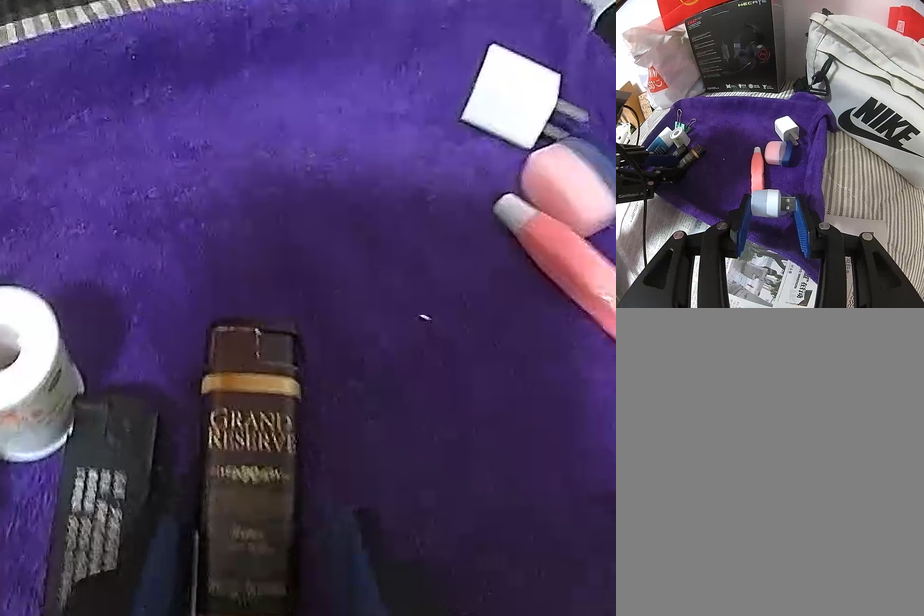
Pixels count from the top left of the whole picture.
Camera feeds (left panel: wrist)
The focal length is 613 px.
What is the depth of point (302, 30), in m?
0.189
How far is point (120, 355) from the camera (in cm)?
15.2
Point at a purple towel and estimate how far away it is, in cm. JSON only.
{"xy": [228, 174], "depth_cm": 18.2}
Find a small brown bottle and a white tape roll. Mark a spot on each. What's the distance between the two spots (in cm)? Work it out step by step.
Small brown bottle: at (249, 473), depth ≈ 13.1 cm
White tape roll: at (8, 369), depth ≈ 11.7 cm
Difference across the image ≈ 5.4 cm
Depth difference = 13.1 − 11.7 = 1.4 cm
Distance = √(difference across the image² + depth difference²) = √(5.4² + 1.4²) = 5.6 cm
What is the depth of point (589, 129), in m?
0.207
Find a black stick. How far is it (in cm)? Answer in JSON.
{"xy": [103, 494], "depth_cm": 12.6}
